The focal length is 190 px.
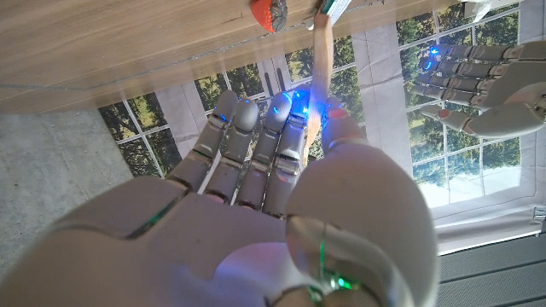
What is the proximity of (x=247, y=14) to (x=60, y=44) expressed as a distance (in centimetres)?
23.9

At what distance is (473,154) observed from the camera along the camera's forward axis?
2.390ft

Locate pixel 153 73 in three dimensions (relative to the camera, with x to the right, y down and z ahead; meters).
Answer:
(-0.293, -0.190, 0.454)

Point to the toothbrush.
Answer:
[322, 59]

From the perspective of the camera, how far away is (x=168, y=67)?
0.44m

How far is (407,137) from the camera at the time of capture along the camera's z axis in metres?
0.72

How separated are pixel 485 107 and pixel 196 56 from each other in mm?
524

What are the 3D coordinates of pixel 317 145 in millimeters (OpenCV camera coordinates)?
(160, -53, 737)

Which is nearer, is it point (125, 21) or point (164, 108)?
point (125, 21)

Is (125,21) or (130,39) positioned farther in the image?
(130,39)

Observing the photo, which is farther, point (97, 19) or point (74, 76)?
point (74, 76)

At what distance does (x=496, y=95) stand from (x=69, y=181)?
3.240 feet

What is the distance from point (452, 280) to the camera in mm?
1384

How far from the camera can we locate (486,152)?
72.6 cm

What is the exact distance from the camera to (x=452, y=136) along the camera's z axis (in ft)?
2.34

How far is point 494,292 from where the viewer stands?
4.213 ft

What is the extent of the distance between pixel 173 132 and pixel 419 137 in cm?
93.2

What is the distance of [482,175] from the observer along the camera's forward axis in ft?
2.45
